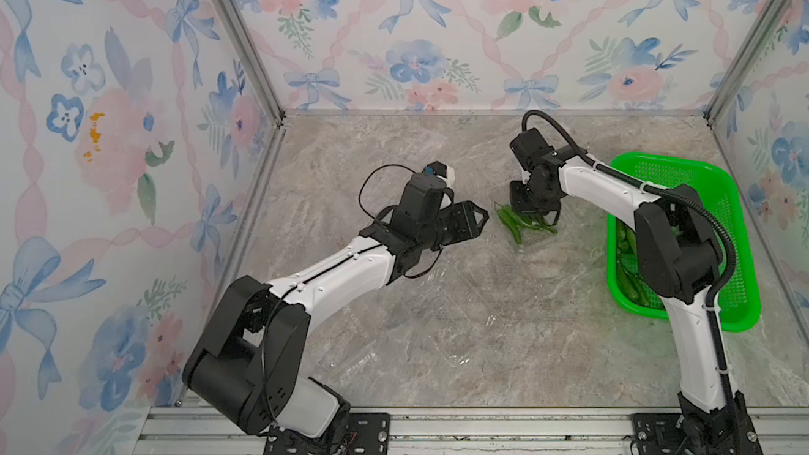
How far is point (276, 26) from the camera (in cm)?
105.6
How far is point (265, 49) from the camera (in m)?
1.11
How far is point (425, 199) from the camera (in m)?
0.68
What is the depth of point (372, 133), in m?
1.19
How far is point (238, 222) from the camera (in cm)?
107.5
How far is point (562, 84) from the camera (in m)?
1.20
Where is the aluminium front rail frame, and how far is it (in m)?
(423, 443), 0.764 m
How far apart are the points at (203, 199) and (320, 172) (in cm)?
25.9
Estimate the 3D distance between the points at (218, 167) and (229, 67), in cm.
23.5
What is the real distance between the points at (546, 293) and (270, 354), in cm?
59.9
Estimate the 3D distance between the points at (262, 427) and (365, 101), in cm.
89.1
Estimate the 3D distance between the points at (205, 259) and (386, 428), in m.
0.51
